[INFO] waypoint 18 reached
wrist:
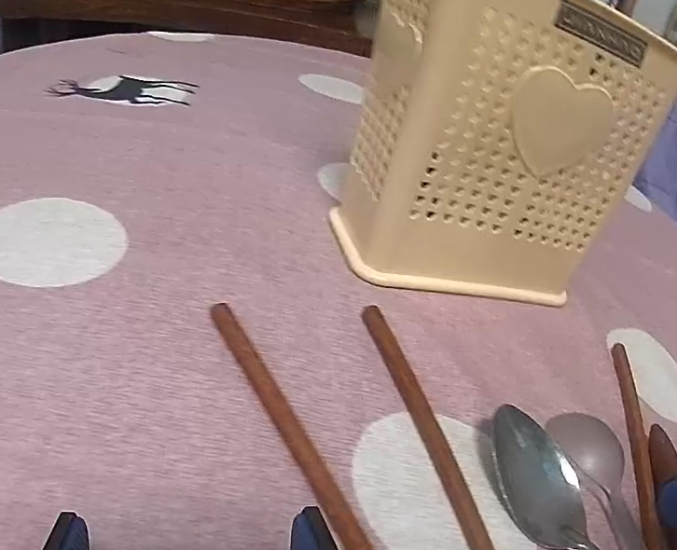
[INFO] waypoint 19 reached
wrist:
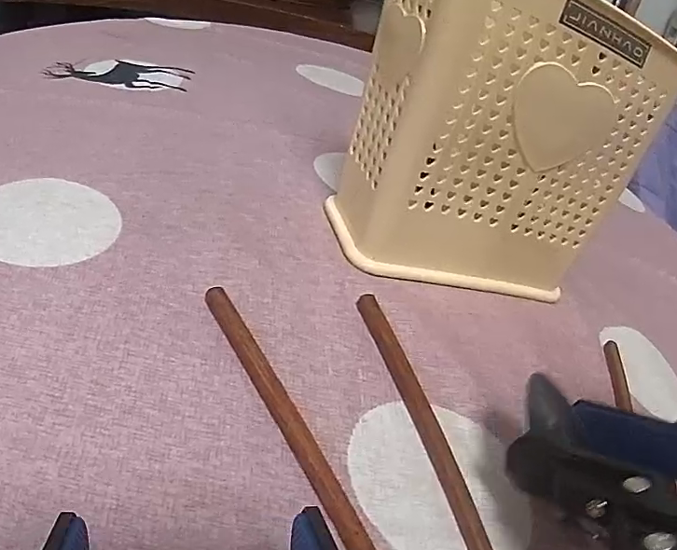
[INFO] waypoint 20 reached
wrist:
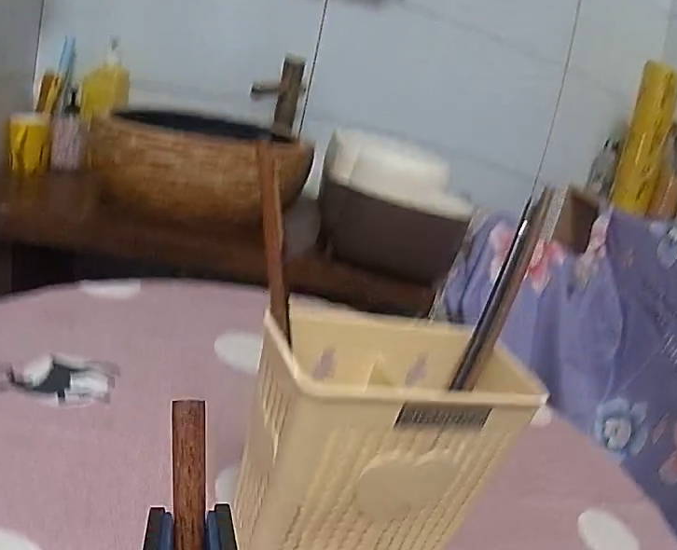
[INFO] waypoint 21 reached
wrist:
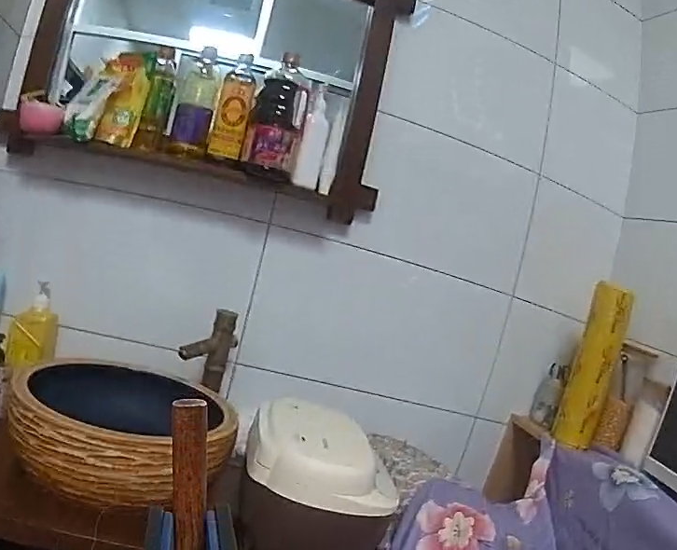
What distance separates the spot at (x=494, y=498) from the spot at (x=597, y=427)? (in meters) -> 0.334 m
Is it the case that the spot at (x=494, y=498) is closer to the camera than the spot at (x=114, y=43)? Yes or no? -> no
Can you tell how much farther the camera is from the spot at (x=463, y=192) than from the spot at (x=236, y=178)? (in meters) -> 0.220 m
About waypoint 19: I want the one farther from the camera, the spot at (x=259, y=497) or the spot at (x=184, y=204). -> the spot at (x=184, y=204)
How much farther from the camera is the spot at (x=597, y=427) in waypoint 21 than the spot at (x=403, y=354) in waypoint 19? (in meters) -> 0.956 m
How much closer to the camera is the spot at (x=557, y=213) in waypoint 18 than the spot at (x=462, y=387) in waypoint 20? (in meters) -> 0.060 m
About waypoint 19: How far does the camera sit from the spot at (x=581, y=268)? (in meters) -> 0.362 m
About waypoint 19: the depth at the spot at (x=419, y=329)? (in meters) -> 0.244 m
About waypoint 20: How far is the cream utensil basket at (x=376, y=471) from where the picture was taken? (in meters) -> 0.260 m
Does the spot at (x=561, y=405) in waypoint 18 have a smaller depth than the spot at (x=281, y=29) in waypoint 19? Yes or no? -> yes
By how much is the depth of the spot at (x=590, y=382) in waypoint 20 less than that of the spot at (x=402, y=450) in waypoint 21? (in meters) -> 0.180 m
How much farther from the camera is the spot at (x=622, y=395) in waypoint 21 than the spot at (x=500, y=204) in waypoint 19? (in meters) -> 0.921 m
